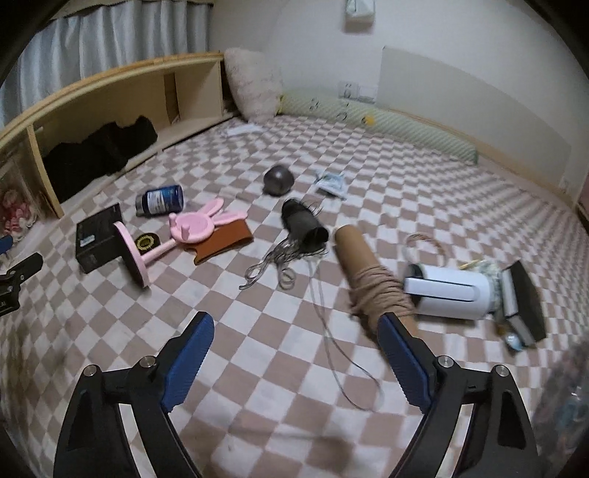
Prompt: Could you estimate how far pixel (x=145, y=291) is from the camera?
A: 263 millimeters B: 525 millimeters
Response: A: 263 millimeters

Prompt: i need the depth for pixel (x=326, y=315)
A: 454 millimeters B: 267 millimeters
Response: B: 267 millimeters

Prompt: Guess how far pixel (x=184, y=143) is from the lens.
A: 601 millimeters B: 289 millimeters
Response: A: 601 millimeters

